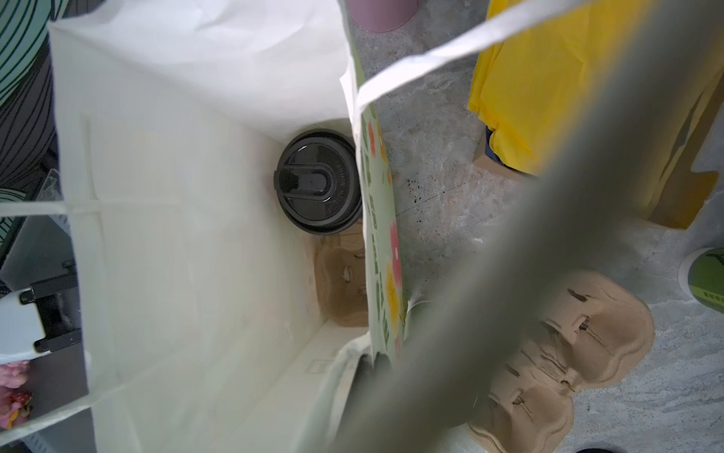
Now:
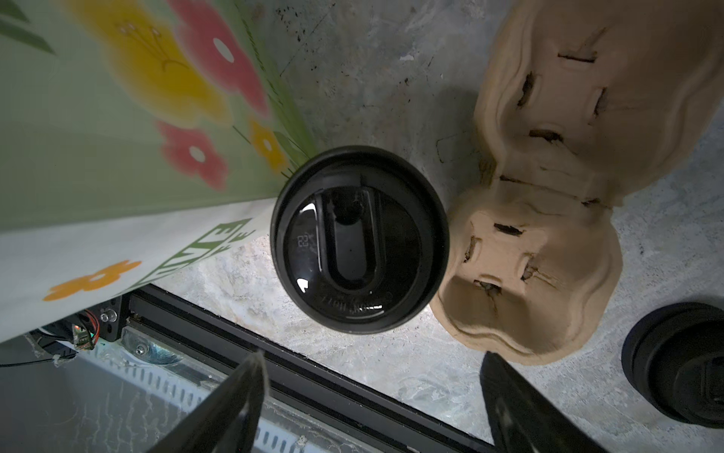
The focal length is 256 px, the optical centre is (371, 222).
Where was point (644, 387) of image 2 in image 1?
out of view
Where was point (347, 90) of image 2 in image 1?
[435, 242]
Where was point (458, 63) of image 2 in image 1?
[509, 256]
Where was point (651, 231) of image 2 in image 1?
[596, 398]
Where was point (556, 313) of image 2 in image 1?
[528, 436]
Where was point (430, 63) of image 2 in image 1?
[492, 249]
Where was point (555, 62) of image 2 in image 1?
[564, 292]
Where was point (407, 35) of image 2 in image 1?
[482, 228]
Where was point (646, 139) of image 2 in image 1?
[600, 362]
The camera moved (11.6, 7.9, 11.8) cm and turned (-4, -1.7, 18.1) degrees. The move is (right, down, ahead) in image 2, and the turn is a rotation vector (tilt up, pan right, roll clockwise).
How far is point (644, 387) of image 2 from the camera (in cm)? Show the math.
Same point in image 1: out of view, so can't triangulate
Depth ≈ 20.4 cm
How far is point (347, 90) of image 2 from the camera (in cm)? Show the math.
Same point in image 1: (435, 242)
Lens distortion: small, but non-square pixels can throw off triangulation
Depth ≈ 22.0 cm
